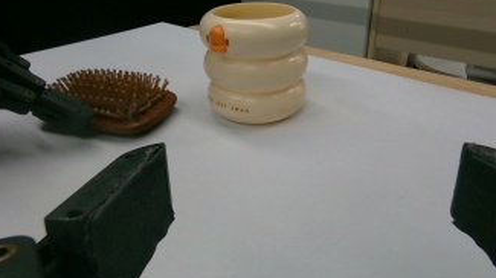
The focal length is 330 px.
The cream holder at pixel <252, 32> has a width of 9 cm.
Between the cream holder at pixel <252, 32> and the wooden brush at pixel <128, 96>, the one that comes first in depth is the cream holder.
